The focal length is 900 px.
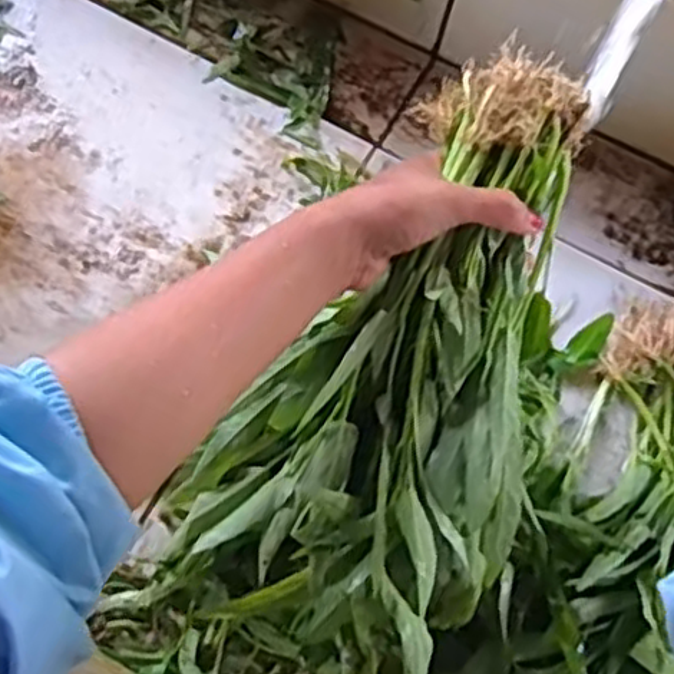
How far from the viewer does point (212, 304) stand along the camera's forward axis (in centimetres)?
40.0

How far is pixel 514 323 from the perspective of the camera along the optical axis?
1.563 feet

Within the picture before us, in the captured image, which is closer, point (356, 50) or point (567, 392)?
point (567, 392)

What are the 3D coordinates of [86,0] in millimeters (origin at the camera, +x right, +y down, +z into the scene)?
(-197, -264, 686)

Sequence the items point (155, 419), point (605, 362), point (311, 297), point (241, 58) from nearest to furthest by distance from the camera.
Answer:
point (155, 419)
point (311, 297)
point (605, 362)
point (241, 58)

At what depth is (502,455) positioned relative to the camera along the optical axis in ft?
1.500

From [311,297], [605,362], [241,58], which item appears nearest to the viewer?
[311,297]

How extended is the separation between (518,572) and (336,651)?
0.116m

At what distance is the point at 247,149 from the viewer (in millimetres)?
654

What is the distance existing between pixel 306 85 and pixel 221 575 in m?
0.367

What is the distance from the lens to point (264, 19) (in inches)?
27.38

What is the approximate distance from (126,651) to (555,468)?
0.948 ft

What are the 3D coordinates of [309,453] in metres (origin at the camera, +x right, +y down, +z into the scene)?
(-0.016, 0.062, 0.481)

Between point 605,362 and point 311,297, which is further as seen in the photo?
point 605,362

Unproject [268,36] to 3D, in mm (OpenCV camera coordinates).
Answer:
(-54, -234, 690)

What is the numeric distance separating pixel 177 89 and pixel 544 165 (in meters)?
0.313

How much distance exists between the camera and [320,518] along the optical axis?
45.4cm

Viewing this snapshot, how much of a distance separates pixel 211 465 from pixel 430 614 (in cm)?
14.3

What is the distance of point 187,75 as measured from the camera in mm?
671

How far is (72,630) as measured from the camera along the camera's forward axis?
1.047ft

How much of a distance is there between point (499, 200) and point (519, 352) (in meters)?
0.084

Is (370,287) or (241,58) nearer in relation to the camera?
(370,287)

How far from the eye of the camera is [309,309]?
441 mm
